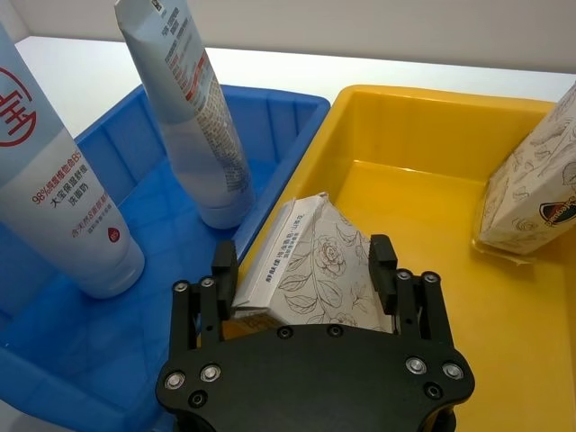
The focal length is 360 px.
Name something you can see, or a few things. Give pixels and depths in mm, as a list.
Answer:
- patterned carton [315, 271]: 161 mm
- tubes [194, 107]: 194 mm
- blue bin [280, 125]: 291 mm
- yellow tray [424, 180]: 290 mm

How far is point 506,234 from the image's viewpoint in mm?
222

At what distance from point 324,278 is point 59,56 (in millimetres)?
630

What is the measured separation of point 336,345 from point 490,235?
0.170 metres

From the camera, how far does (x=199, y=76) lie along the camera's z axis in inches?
7.83

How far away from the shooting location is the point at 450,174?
0.287 m

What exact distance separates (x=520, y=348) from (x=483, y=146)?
0.141 meters

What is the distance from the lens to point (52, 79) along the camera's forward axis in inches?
20.34

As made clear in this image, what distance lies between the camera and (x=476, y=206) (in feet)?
0.881

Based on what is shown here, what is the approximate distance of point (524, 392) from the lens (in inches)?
7.39

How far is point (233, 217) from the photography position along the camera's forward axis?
0.273 metres

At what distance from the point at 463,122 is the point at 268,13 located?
0.325m

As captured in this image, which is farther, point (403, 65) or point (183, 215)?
point (403, 65)

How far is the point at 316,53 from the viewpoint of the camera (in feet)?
1.564

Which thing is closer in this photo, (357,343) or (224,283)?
(357,343)

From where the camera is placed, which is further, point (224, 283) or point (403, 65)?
point (403, 65)

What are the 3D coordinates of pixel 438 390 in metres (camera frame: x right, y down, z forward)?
(0.042, 0.049, 0.099)

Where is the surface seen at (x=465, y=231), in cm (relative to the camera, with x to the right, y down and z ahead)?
(12.8, 1.2, 25.6)
